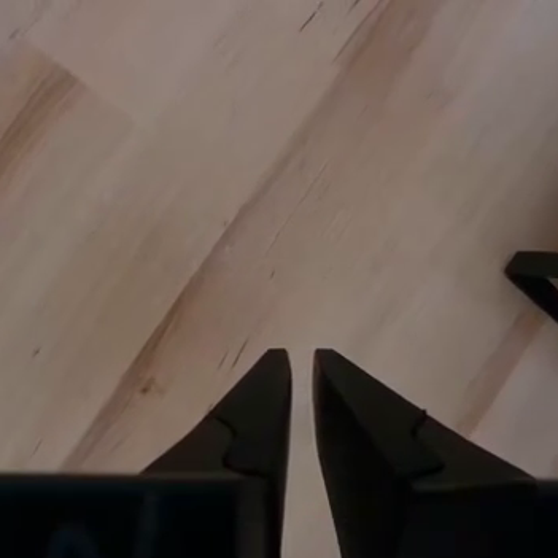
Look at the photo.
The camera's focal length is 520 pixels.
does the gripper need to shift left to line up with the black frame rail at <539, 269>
No.
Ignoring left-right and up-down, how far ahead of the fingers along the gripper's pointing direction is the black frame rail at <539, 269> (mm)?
99 mm.
